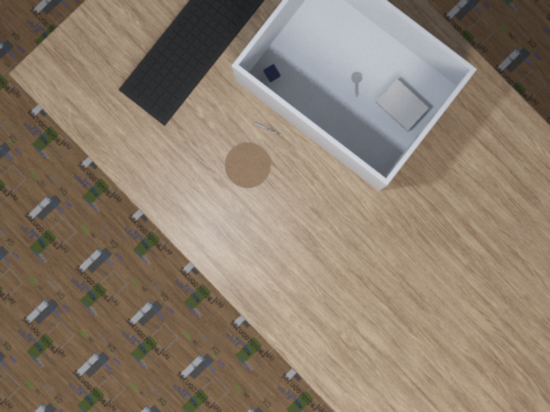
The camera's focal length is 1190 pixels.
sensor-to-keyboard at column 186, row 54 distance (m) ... 2.6
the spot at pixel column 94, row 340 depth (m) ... 3.6
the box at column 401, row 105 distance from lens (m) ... 2.6
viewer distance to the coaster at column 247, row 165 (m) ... 2.6
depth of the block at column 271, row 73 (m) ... 2.6
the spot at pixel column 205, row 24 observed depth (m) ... 2.6
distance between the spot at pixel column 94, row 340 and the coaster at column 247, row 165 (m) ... 1.1
